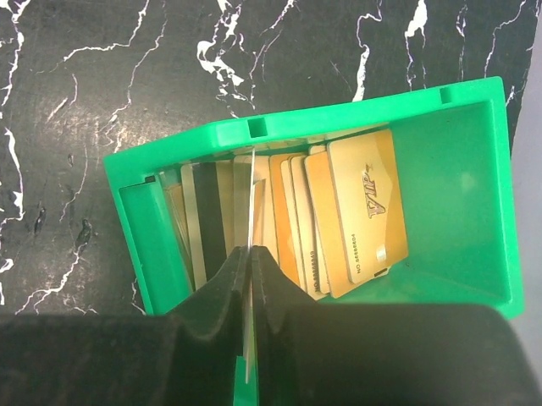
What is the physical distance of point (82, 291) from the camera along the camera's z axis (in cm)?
18.6

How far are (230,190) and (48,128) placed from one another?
0.095m

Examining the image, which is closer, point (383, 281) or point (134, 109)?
point (134, 109)

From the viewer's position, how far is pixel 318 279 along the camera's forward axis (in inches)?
8.42

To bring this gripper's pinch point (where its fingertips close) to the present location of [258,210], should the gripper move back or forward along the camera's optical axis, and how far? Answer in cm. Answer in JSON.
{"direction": "forward", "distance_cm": 4.9}

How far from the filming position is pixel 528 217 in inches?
11.94

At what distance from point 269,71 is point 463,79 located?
0.152 m

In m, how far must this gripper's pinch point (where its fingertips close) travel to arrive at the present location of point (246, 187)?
0.049

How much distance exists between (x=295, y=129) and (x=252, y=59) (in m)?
0.097

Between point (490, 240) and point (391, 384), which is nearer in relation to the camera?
point (391, 384)

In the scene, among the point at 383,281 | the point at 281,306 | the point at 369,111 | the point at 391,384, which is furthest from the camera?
the point at 383,281

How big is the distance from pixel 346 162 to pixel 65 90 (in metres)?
0.154

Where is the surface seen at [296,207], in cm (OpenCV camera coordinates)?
(1.4, 0.3, 20.5)

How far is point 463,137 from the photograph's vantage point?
0.610 ft

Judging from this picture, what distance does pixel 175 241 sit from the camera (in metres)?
0.160

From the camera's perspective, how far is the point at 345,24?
0.766 ft

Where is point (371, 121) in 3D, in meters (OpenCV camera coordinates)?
(0.040, -0.032, 0.148)

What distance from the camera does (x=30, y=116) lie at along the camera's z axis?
172 millimetres

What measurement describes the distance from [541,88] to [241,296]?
0.327m

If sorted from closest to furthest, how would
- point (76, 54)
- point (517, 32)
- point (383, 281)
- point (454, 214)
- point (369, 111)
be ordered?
point (369, 111)
point (76, 54)
point (454, 214)
point (383, 281)
point (517, 32)

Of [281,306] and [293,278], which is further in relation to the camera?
[293,278]

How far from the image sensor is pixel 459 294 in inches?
8.06

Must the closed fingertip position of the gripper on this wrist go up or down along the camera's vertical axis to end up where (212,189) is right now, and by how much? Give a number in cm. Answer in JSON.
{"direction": "up", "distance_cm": 2.6}

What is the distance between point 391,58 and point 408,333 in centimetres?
25.0

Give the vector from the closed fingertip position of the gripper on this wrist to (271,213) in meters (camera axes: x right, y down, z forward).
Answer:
(0.015, -0.013, 0.052)

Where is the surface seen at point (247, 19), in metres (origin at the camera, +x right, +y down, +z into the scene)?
(-0.014, -0.105, 0.210)

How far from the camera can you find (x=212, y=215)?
19.0cm
